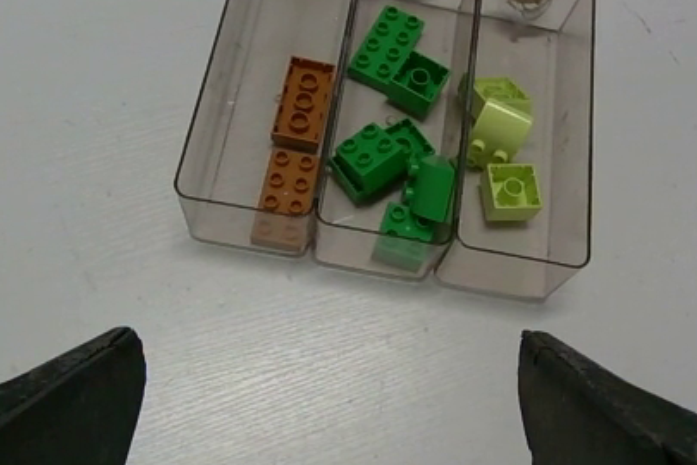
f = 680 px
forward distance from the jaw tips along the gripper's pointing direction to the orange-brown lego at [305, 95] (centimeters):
29.8
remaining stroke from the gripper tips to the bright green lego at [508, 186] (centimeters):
24.1
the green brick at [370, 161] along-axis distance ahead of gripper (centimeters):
23.1
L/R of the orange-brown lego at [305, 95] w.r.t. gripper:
left
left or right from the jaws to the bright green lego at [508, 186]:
right
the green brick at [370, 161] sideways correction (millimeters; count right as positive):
15
